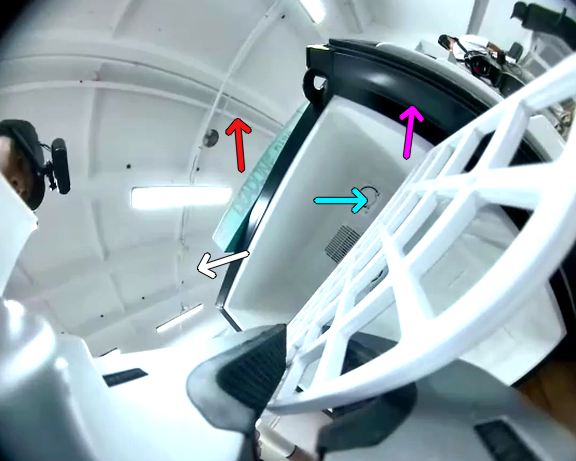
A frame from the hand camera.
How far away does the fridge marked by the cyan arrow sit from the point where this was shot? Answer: 0.32 m or so.
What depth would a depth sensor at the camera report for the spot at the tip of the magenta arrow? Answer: Somewhere near 0.10 m.
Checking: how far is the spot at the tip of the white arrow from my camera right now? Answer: It's 3.85 m away.
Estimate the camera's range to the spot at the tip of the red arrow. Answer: Roughly 2.23 m from the viewpoint.
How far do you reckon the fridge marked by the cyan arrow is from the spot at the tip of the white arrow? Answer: The distance is about 4.38 m.
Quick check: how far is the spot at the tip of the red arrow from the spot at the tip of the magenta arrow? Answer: It comes to 2.78 m.
